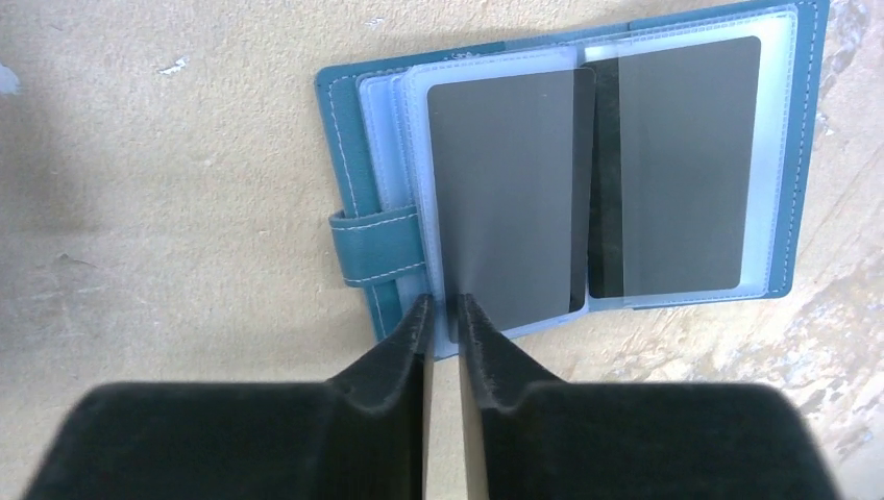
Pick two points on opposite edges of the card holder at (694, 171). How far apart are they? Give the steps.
Real span ≈ 15.1 cm
Opposite edges: (343, 213), (808, 142)
Span in the image = sqrt((808 - 343)^2 + (213 - 142)^2) = 470 px
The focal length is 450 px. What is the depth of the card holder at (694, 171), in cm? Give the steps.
Depth = focal length * real span / span in the image = 450 * 15.1 / 470 = 14.5 cm
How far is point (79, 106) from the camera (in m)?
0.114
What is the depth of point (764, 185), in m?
0.149
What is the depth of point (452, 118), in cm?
13.1
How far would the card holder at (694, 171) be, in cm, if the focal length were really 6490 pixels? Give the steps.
Depth = focal length * real span / span in the image = 6490 * 15.1 / 470 = 208.5 cm
